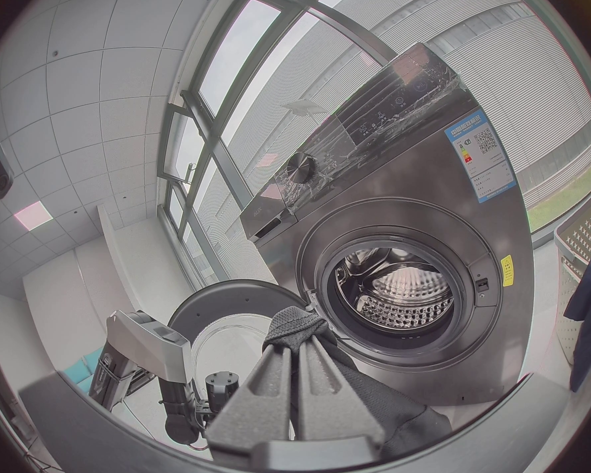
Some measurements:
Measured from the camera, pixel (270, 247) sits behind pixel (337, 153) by 21cm.
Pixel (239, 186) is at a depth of 151cm.
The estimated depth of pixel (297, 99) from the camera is 101cm.
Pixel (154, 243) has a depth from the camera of 307cm.
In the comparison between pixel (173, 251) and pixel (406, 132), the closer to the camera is pixel (406, 132).
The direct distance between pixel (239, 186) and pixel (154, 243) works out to 304cm.
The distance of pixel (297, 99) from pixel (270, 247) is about 113cm.
